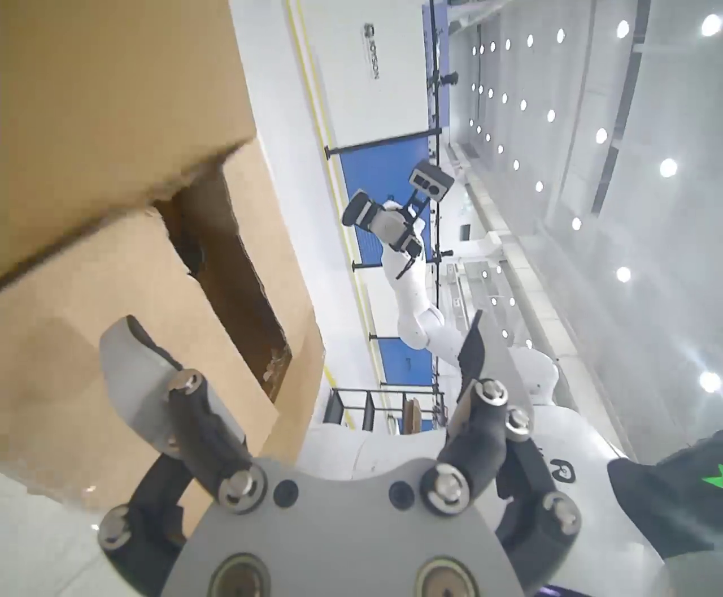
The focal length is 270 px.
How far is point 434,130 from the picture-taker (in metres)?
2.468

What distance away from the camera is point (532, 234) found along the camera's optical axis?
6073 mm

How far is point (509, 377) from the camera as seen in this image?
0.089 m

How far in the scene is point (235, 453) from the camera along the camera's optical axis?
66 mm

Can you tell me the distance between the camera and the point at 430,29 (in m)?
2.030

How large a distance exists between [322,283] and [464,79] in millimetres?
7021

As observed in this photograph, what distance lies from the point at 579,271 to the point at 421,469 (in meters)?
6.831

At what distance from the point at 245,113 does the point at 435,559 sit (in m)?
0.319

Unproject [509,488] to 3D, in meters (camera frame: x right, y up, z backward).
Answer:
(0.048, -0.054, -0.075)

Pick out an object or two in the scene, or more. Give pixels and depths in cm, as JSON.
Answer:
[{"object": "box", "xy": [114, 113], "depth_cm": 12.4}]

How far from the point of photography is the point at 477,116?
6.713 m

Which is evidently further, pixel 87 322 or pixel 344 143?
pixel 344 143

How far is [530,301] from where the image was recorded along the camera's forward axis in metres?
5.368

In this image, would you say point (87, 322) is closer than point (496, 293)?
Yes

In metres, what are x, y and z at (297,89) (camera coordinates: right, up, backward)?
(-0.403, 1.812, -2.225)

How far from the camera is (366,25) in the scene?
2.036 m

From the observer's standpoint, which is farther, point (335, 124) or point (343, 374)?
point (343, 374)

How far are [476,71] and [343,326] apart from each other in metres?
7.098
